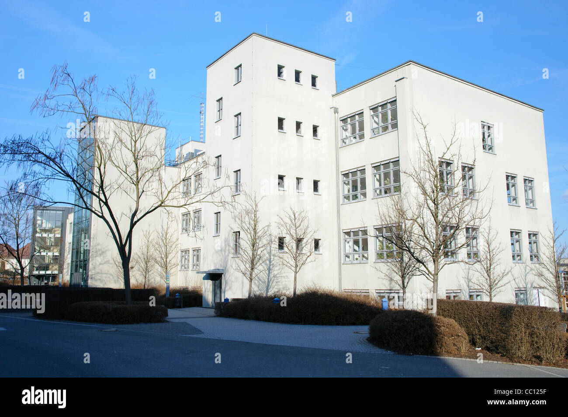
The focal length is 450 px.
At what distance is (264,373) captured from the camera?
8.71 metres

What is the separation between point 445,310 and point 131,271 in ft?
120

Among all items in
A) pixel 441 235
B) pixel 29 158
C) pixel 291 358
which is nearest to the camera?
pixel 291 358

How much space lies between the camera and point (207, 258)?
108ft

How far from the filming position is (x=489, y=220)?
90.5ft

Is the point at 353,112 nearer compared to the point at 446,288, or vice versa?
the point at 446,288

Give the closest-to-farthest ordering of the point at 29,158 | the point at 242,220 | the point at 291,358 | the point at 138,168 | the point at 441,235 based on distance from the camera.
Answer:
the point at 291,358 < the point at 441,235 < the point at 29,158 < the point at 138,168 < the point at 242,220

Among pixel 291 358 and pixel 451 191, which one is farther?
pixel 451 191

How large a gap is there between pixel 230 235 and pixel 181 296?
24.4ft

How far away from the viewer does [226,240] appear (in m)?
30.5

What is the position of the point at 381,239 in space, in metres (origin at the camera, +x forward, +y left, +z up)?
(26.08, -5.61, -1.79)

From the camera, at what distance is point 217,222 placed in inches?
1273

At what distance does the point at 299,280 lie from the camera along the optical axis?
28.7 m

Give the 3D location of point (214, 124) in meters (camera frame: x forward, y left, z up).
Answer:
(32.94, 5.08, 6.14)

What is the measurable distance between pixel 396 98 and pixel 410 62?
6.86 feet

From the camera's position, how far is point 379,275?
26047mm

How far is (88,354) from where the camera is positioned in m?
9.51

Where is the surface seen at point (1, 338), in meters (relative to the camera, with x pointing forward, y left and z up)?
(14.02, 8.77, -4.04)

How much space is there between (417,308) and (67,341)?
16496 mm

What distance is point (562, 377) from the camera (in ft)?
30.4

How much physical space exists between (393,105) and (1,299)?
29.1 meters

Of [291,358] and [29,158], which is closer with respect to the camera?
[291,358]
